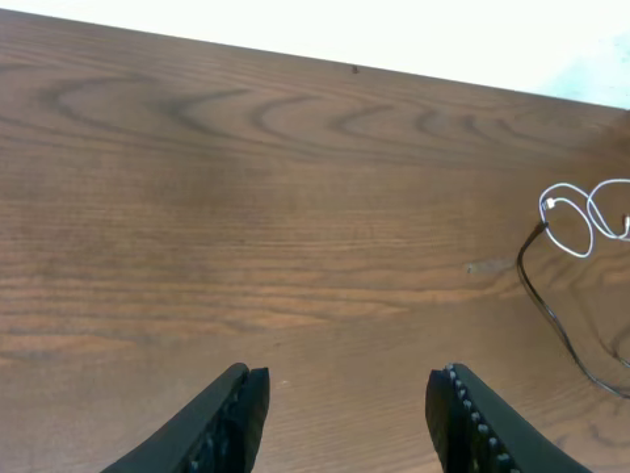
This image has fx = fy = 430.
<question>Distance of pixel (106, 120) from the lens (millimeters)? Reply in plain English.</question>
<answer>I'd estimate 450 millimetres.</answer>
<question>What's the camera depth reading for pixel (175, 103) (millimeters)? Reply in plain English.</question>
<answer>482 millimetres, roughly.</answer>
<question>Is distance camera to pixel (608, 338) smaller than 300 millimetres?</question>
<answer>no</answer>
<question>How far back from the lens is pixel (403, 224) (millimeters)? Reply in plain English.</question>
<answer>533 millimetres or so.</answer>
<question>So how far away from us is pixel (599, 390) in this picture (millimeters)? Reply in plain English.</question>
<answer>550 millimetres, roughly.</answer>
